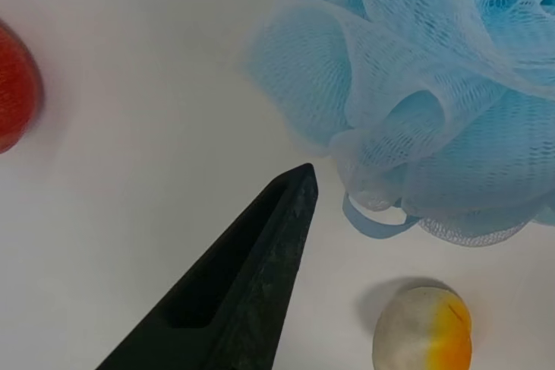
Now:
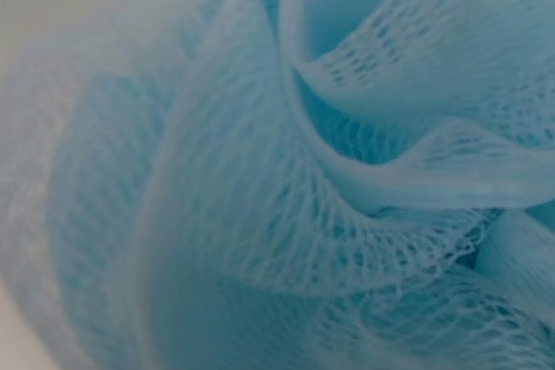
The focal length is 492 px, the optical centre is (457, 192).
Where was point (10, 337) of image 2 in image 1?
[164, 172]
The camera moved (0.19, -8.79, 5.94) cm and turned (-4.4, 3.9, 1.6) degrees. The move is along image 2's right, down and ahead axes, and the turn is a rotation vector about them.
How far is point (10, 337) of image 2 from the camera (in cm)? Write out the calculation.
Same point in image 1: (164, 172)
Lens distortion: too large to triangulate
Depth ≈ 20.4 cm
